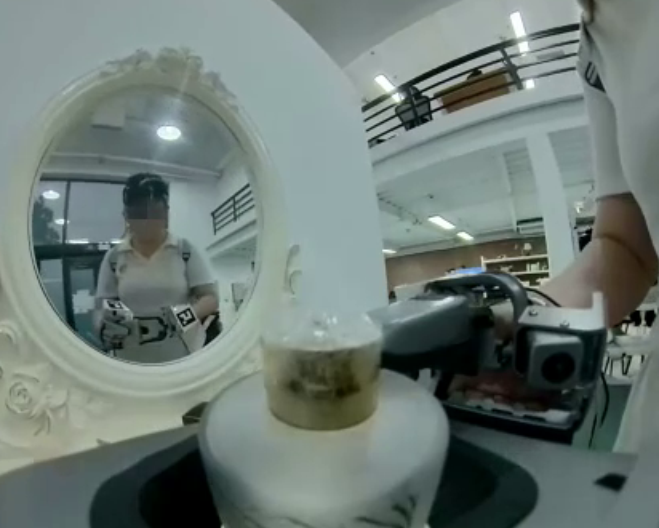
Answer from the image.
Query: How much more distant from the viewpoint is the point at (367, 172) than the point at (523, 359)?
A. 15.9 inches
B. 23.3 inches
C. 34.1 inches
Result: C
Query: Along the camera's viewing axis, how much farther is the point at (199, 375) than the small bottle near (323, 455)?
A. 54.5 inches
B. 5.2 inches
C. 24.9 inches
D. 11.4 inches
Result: D
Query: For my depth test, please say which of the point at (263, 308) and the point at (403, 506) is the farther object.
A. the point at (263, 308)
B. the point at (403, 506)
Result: A
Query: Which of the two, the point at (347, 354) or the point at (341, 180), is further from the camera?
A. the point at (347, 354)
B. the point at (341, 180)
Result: B
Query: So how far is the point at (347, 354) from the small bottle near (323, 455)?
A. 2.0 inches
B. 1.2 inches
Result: B
